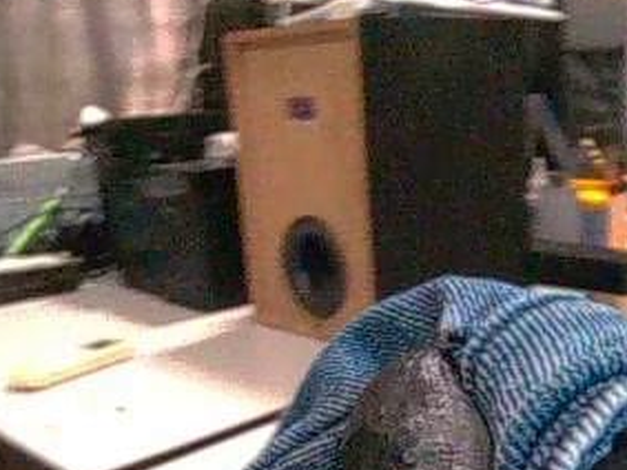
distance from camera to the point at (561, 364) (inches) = 3
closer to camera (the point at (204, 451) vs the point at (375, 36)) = point at (204, 451)
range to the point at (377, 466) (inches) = 3
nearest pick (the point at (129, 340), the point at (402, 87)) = point at (402, 87)
